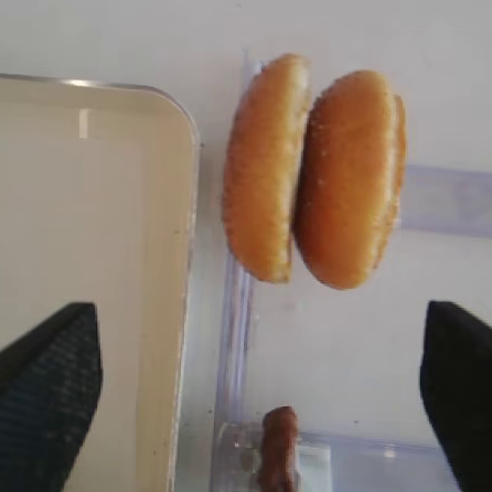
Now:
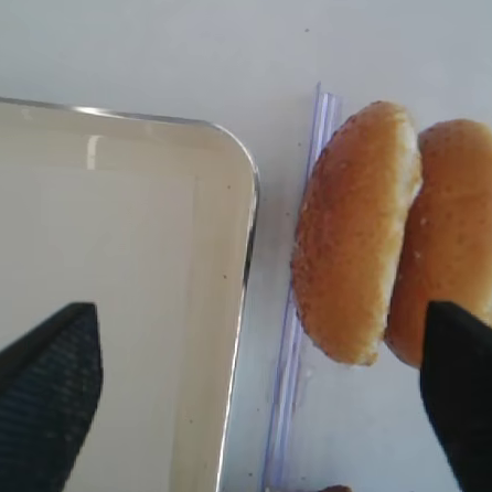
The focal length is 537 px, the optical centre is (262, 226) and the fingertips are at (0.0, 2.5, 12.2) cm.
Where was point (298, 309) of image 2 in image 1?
[226, 237]
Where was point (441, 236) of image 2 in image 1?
[337, 163]
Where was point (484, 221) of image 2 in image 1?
[370, 147]
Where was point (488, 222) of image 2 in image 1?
[372, 148]
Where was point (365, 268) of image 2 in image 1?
[266, 185]
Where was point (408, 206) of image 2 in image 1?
[299, 132]
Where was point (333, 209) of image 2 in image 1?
[242, 140]
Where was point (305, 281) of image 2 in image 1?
[226, 208]
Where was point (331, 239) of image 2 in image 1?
[240, 166]
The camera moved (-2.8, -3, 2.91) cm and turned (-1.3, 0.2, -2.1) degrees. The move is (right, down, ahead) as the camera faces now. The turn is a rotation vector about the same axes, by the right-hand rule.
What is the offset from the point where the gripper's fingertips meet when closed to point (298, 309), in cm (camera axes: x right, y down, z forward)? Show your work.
Same point in image 1: (226, 237)
Lens distortion: small
With the camera's turn undone = (226, 237) rotated by (1.3, -0.2, 2.1) degrees = (224, 223)
Shift in y = 223 − 309 = -86 px
Pixels from centre = 223 − 226 = -3 px
Depth = (focal length × move down − pixels from centre × move ahead) / shift = (537 × (-3) − (-3) × 2.91) / (-86) = (-1611 − (-8.73)) / (-86) = -1602.27 / (-86) = 18.6 cm
Right of the camera = (x − centre x) × depth / focal length = (298 − 262) × 18.6 / 537 = 1.2 cm
Down from the camera = (y − centre y) × depth / focal length = (309 − 226) × 18.6 / 537 = 2.9 cm
From the fingertips = (right, down, depth) − fingertips = (1.2, 2.9, 18.6) − (0.0, 2.5, 12.2) = (1.2, 0.4, 6.4) cm
Would the fingertips close on that exact spot? no
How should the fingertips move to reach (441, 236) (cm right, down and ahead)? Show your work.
Same point in image 1: (337, 163)
Lens distortion: small
With the camera's turn undone = (337, 163) rotated by (1.3, -0.2, 2.1) degrees = (338, 153)
Shift in x = 338 − 441 = -103 px
Pixels from centre = 338 − 262 = 76 px
Depth = (focal length × move right − pixels from centre × move ahead) / shift = (537 × (-2.8) − 76 × 2.91) / (-103) = (-1503.6 − 221.16) / (-103) = -1724.76 / (-103) = 16.7 cm
Right of the camera = (x − centre x) × depth / focal length = (441 − 262) × 16.7 / 537 = 5.6 cm
Down from the camera = (y − centre y) × depth / focal length = (236 − 226) × 16.7 / 537 = 0.3 cm
From the fingertips = (right, down, depth) − fingertips = (5.6, 0.3, 16.7) − (0.0, 2.5, 12.2) = (5.6, -2.2, 4.5) cm
Would the fingertips close on that exact spot? no
